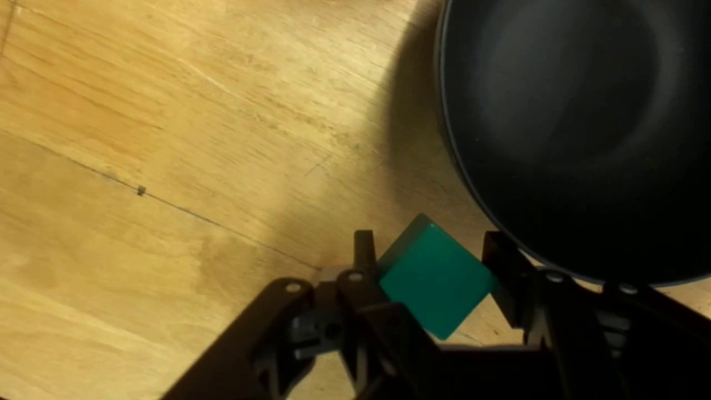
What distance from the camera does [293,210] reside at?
219 millimetres

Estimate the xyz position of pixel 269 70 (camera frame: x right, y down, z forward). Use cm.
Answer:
(-4.4, -6.6, 20.6)

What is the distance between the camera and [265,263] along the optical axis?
22.4 centimetres

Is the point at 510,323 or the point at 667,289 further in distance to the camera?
the point at 667,289

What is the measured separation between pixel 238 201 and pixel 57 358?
0.141 m

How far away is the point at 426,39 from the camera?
204 mm

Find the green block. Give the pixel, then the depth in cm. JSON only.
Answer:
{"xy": [436, 280], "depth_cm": 15.1}

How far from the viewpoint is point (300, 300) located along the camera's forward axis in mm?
111

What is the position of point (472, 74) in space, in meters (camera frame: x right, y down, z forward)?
(0.055, -0.061, 0.195)

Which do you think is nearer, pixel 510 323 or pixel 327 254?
pixel 510 323

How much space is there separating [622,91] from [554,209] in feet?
0.228

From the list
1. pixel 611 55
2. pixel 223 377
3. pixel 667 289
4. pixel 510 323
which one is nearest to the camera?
pixel 223 377

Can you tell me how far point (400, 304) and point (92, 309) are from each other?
20.5 cm

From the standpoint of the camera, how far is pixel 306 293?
11.5 cm

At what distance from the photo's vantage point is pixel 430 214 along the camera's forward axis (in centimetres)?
22.0

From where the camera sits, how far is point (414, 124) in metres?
0.211

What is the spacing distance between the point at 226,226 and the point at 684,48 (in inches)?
9.54

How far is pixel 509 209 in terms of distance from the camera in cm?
18.3
